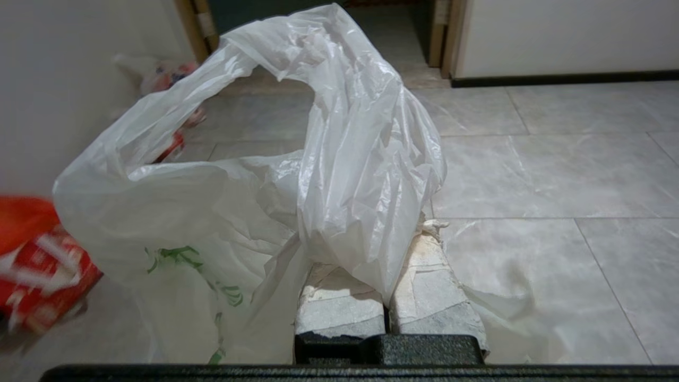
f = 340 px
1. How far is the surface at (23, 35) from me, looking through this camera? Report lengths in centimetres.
99.7 cm
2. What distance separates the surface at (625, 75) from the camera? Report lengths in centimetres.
149.3 cm
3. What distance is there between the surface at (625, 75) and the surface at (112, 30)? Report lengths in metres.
2.148 m
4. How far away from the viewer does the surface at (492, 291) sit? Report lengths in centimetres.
86.3 cm
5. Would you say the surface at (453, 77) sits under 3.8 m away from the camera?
Yes
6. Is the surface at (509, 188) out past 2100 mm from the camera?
No
